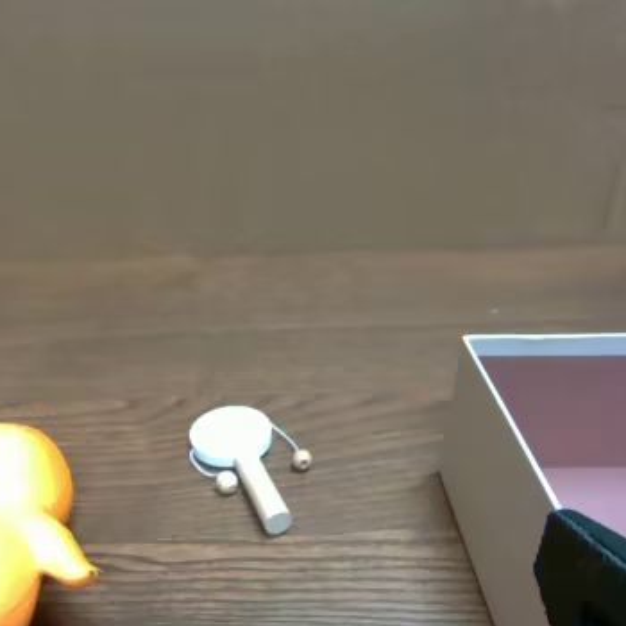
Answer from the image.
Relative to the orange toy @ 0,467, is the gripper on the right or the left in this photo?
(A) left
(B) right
B
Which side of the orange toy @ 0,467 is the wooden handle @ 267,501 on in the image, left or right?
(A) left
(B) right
B
